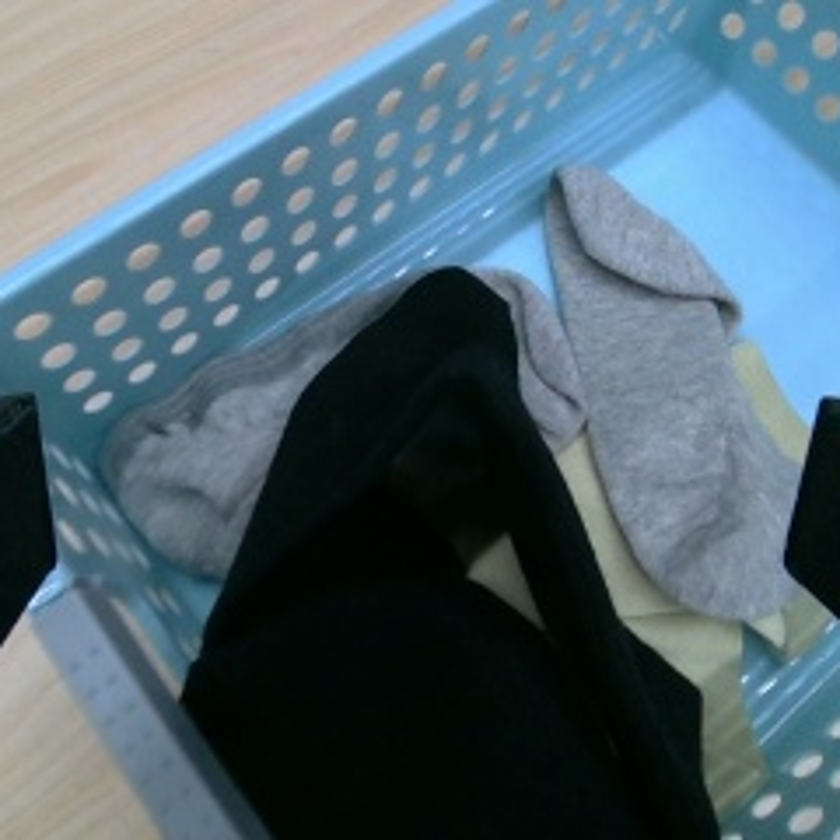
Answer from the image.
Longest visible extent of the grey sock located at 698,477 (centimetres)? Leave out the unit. 14.8
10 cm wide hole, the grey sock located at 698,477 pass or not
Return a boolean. True
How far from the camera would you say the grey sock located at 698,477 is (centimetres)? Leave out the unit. 22.1
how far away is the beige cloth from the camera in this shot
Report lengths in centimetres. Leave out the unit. 21.8
